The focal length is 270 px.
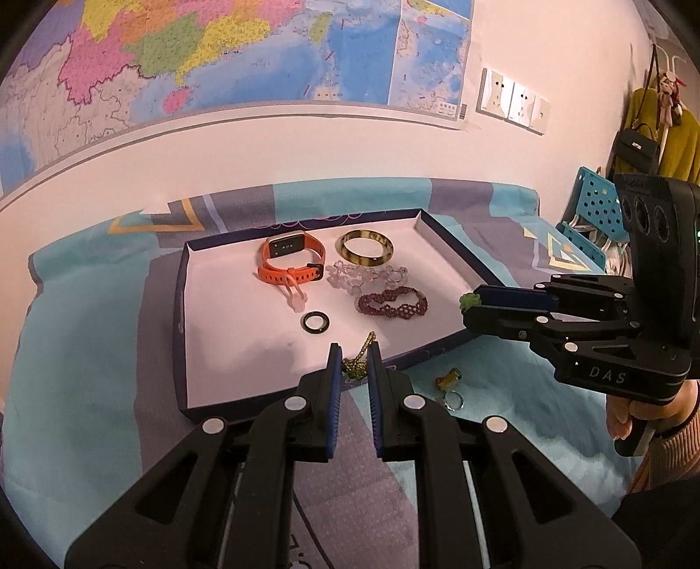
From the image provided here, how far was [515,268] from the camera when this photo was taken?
0.323 metres

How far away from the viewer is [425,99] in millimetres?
324

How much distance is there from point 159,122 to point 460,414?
0.426 metres

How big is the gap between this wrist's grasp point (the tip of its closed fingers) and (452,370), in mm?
102

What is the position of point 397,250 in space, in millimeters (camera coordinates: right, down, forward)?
(54, -38, 317)

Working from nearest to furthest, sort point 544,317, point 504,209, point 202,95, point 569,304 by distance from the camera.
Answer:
point 544,317 → point 569,304 → point 202,95 → point 504,209

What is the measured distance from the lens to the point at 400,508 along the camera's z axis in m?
0.122

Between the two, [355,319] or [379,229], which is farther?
[379,229]

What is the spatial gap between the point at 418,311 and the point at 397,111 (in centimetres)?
28.4

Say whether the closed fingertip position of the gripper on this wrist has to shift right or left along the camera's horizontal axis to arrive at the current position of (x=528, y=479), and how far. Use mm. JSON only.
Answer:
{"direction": "right", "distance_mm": 47}

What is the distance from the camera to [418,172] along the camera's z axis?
40.9 centimetres

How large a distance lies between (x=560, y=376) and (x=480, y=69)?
18.53 inches

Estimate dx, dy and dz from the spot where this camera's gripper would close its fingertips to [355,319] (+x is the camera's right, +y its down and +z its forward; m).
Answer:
(0.003, -0.003, 0.102)

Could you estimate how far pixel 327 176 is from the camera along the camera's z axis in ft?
1.172

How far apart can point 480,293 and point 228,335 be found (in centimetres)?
19.4

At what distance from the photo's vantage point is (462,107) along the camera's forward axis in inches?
13.78

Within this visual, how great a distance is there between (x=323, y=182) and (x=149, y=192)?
243mm

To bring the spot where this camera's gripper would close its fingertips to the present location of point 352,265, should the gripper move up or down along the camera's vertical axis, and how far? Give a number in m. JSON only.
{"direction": "up", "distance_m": 0.052}

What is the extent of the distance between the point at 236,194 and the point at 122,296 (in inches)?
7.50

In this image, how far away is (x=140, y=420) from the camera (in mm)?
132

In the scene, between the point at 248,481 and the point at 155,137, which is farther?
the point at 155,137

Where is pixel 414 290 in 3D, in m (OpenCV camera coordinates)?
(0.062, 0.008, 0.265)

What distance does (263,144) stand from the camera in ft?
0.966

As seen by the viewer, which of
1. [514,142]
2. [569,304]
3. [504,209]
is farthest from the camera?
[504,209]

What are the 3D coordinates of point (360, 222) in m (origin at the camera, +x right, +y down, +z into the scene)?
(0.010, -0.073, 0.322)

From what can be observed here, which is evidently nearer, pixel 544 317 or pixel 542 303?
pixel 544 317

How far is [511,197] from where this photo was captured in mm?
506
